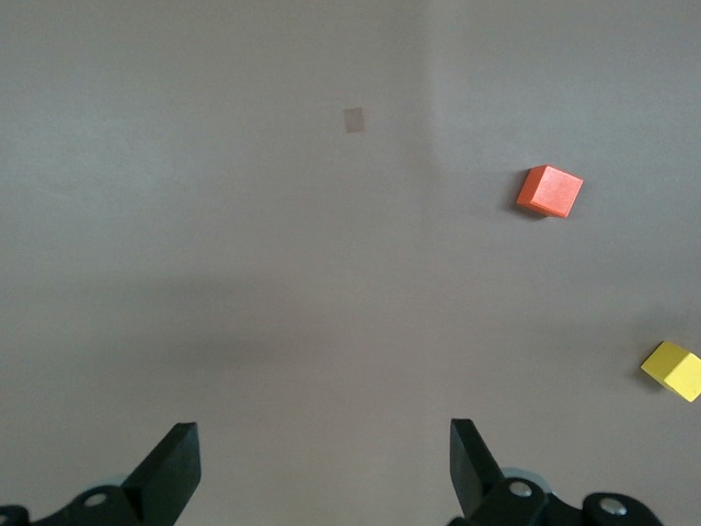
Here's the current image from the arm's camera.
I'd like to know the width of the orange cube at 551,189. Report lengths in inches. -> It measures about 2.3 inches.
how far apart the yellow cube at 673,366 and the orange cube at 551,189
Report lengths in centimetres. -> About 28.3 centimetres.
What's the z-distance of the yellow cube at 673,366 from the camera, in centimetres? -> The depth is 53.7 centimetres.
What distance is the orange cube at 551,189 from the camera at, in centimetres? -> Approximately 49.7 centimetres.
